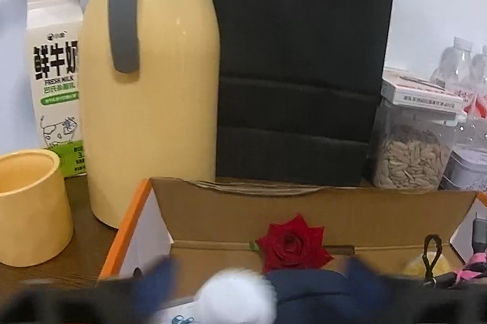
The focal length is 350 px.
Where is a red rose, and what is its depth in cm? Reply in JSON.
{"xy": [291, 245], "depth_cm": 27.6}
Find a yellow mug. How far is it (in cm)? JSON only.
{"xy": [17, 193], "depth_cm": 22.5}
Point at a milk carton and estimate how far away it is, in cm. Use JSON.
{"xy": [53, 16], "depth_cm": 31.6}
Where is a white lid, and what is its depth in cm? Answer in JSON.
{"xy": [481, 161], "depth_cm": 42.2}
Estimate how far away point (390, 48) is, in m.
0.484
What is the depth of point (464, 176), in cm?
42.6
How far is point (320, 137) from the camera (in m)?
0.425
